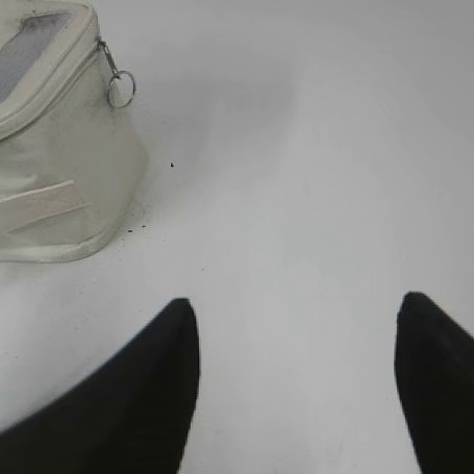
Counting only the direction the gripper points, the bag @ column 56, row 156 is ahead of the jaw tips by twenty-one centimetres.
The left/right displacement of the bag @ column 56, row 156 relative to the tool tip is fourteen centimetres left.
